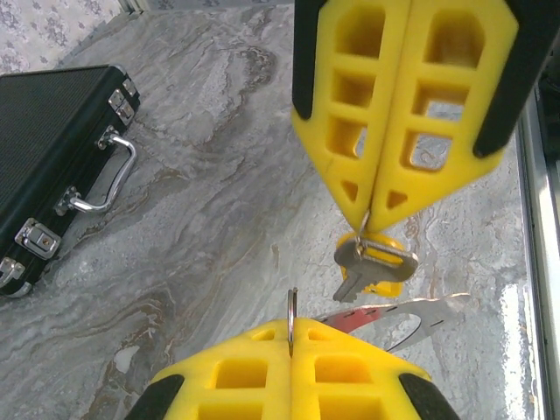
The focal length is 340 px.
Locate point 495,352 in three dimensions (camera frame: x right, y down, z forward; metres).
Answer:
(0.143, 0.096, 0.230)

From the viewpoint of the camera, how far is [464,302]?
0.246 m

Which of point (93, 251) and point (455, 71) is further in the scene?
point (93, 251)

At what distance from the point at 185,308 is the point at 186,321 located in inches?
0.47

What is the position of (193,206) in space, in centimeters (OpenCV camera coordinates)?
(-9.4, -0.4, 35.7)

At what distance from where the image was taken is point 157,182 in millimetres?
388

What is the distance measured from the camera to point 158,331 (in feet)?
0.934

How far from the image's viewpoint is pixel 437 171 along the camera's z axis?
3.10 inches

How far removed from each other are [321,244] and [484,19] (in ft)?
0.818

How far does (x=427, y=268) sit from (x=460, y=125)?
0.224 meters

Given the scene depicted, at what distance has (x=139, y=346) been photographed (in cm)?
28.0

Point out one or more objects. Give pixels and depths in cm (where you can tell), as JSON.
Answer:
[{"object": "yellow-headed key", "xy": [376, 263], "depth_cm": 9.9}, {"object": "keyring", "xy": [290, 304]}]

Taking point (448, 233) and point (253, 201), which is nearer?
point (448, 233)

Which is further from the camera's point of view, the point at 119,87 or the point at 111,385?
the point at 119,87

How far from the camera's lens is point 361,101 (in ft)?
0.293

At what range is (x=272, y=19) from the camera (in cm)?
55.9

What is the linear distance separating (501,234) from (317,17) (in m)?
0.269

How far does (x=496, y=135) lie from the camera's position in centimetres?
6.9
